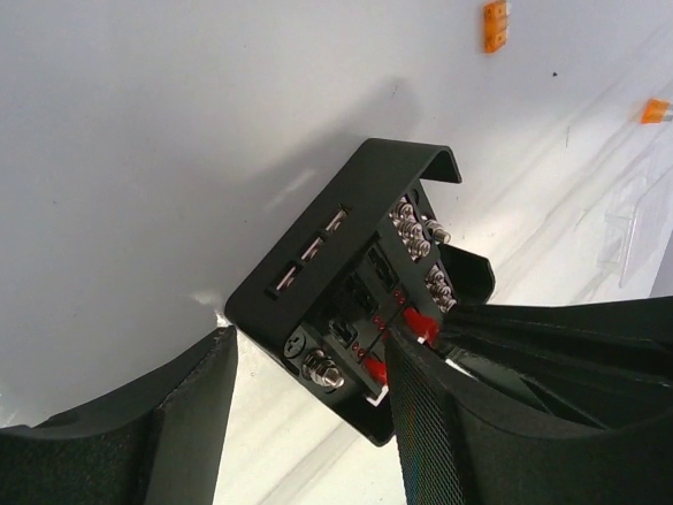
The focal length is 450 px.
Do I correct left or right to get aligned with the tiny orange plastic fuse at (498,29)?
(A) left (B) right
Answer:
(B) right
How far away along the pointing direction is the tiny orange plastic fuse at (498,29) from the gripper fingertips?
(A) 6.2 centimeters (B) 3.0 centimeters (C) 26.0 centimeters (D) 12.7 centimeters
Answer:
(D) 12.7 centimeters
